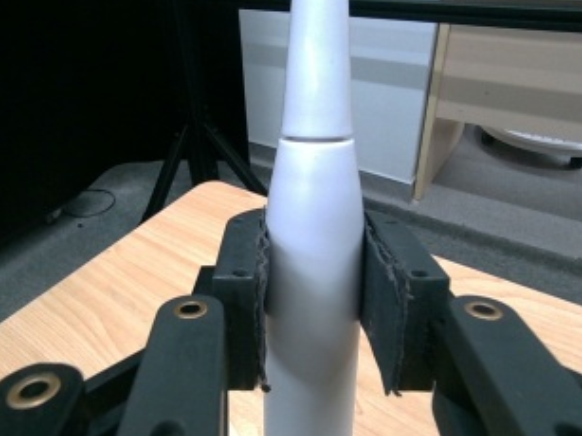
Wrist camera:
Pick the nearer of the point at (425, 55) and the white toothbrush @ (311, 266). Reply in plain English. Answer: The closer one is the white toothbrush @ (311, 266).
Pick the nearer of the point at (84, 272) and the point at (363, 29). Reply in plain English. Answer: The closer one is the point at (84, 272).
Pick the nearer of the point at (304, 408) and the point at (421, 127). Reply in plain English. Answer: The closer one is the point at (304, 408).
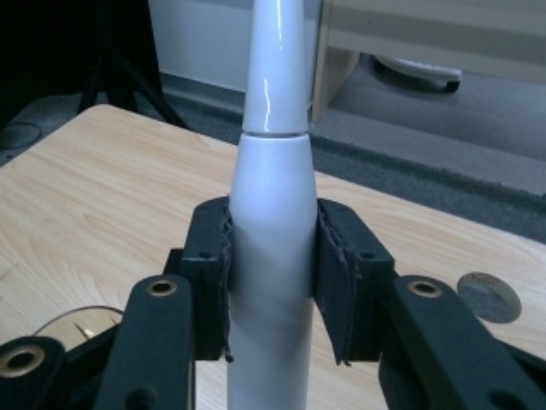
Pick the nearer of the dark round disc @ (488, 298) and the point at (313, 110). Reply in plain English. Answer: The closer one is the dark round disc @ (488, 298).
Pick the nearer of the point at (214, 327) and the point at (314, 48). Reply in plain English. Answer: The closer one is the point at (214, 327).
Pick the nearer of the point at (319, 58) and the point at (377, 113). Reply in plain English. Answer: The closer one is the point at (319, 58).
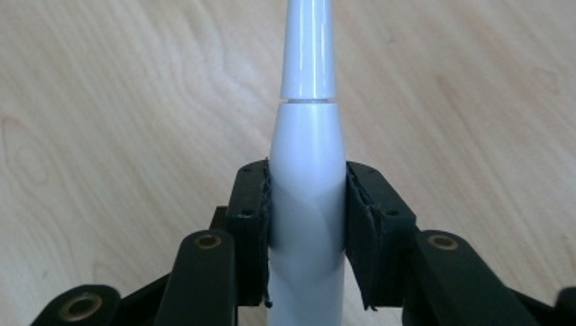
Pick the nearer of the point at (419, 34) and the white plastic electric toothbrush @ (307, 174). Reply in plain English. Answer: The closer one is the white plastic electric toothbrush @ (307, 174).
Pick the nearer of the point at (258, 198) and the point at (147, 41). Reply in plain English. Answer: The closer one is the point at (258, 198).
